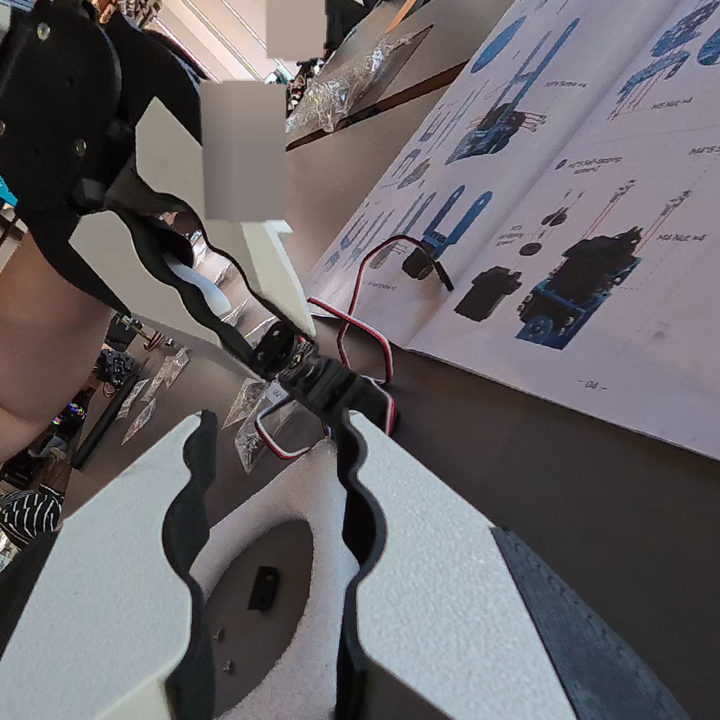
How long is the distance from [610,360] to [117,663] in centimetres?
15.7

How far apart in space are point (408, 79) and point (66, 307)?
0.414 metres

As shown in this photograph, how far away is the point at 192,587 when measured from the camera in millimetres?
75

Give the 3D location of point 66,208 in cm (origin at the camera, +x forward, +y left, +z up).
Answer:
(22.9, 12.3, 6.1)

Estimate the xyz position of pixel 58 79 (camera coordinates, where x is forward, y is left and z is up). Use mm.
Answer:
(221, 118, 105)

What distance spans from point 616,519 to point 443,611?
0.080m

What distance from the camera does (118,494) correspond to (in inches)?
3.68

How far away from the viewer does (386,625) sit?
0.072 metres

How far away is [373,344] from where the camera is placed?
29.2 cm

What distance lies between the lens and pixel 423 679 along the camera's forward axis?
64mm

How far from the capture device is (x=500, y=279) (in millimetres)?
242

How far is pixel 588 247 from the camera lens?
0.217m

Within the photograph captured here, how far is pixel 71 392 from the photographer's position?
362 millimetres

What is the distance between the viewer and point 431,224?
0.986ft

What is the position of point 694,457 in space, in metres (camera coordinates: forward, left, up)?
(0.138, -0.075, -0.025)
